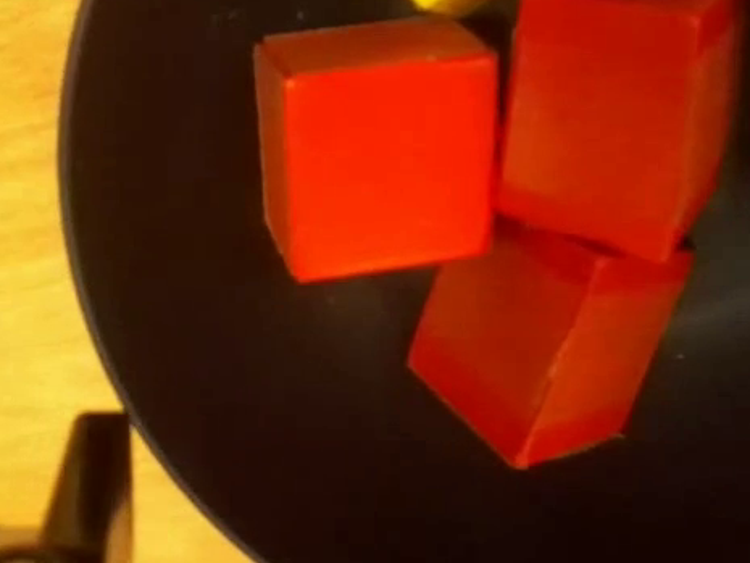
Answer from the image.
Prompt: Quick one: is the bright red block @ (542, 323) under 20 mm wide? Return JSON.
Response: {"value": false}

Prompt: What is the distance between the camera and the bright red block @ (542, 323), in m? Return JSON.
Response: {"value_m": 0.201}

